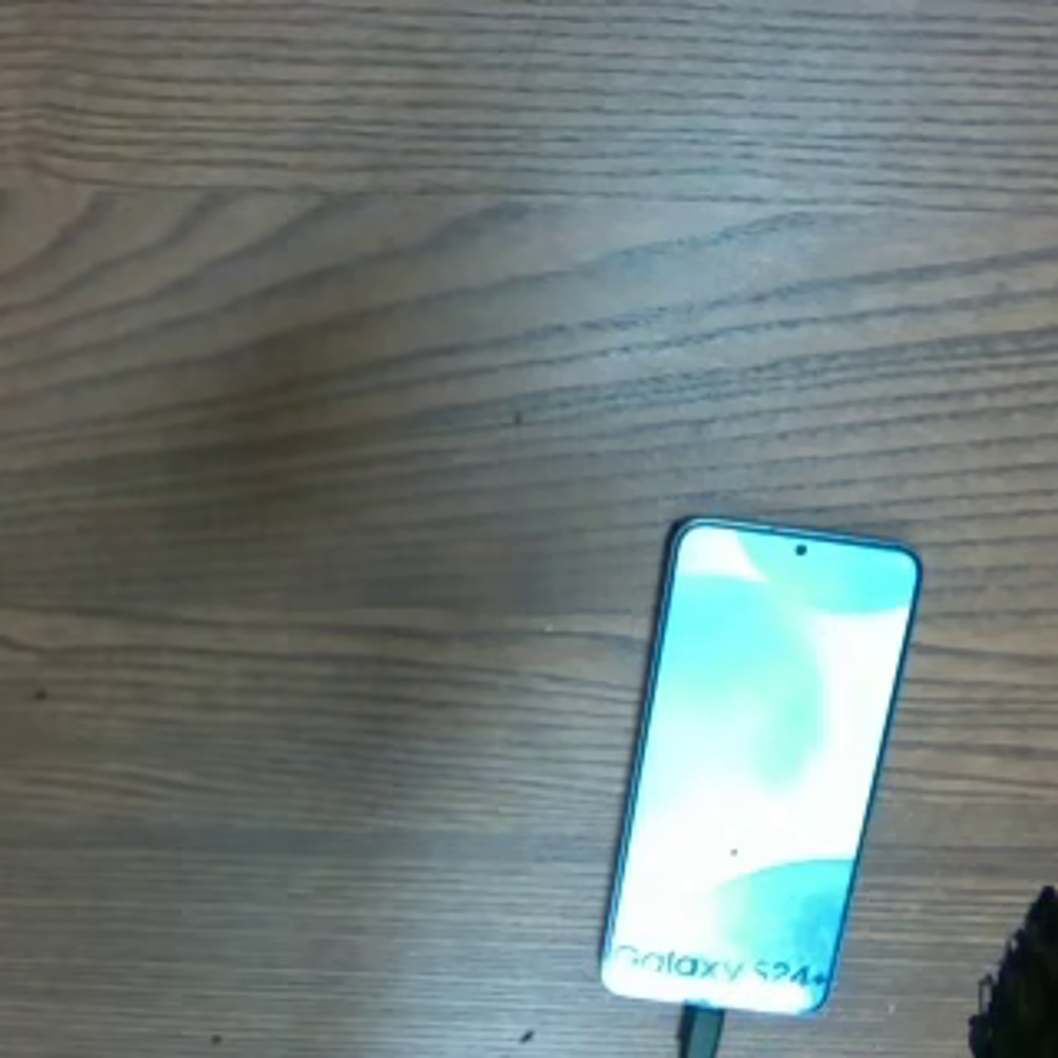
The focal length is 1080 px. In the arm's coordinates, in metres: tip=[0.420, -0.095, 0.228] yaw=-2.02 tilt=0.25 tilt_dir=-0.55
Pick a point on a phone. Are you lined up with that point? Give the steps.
Phone: at (788, 600)
Spot straight below the gripper: (480, 552)
Offset right in the image ≈ 0.092 m
Offset up in the image ≈ -0.013 m
Image right, in the arm's axes = (cos(yaw), sin(yaw)) = (cos(-2.02), sin(-2.02)) = (-0.434, -0.901)
Image up, in the arm's axes = (-sin(yaw), cos(yaw)) = (0.901, -0.434)
Move = offset right * image right + offset up * image up = 0.092 * (-0.434, -0.901) + (-0.013) * (0.901, -0.434) = (-0.052, -0.077) m
New position = tip + move = (0.420, -0.095) + (-0.052, -0.077) = (0.368, -0.172) m
Distance to move = sqrt((-0.052)^2 + (-0.077)^2) = 0.093 m
Lined up (within 0.02 m)? 0.093 >= 0.02, so no
